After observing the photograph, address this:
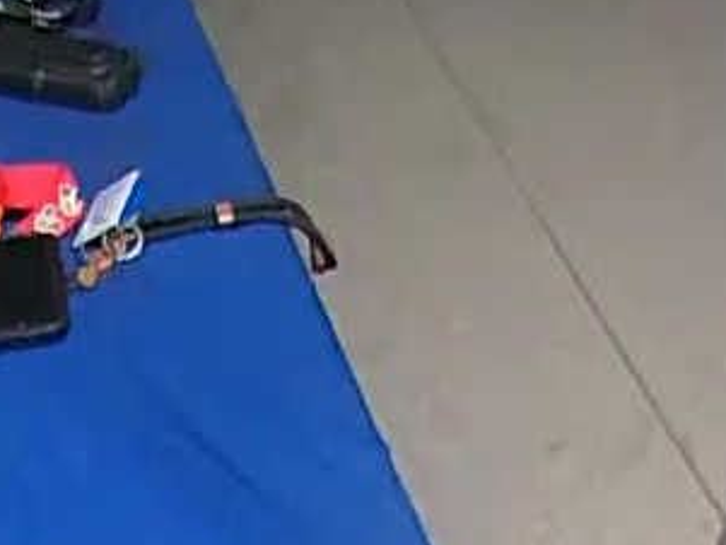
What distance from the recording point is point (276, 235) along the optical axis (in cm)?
69.6

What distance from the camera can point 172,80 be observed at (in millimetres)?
814

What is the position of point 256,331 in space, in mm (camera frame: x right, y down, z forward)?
(-51, 27, 631)

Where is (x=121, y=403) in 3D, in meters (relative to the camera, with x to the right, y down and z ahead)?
(-0.107, 0.058, 0.587)

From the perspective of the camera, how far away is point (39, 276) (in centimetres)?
66.4

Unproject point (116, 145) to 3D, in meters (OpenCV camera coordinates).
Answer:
(-0.157, -0.080, 0.843)

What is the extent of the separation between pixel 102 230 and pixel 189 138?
0.184 m

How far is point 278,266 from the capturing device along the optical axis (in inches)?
26.86

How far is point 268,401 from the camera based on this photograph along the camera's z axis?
23.68 inches

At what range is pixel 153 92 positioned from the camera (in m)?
0.812

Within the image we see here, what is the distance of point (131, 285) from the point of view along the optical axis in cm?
65.3

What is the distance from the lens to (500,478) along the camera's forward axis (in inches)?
73.53

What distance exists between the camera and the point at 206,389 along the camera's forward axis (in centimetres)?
60.3
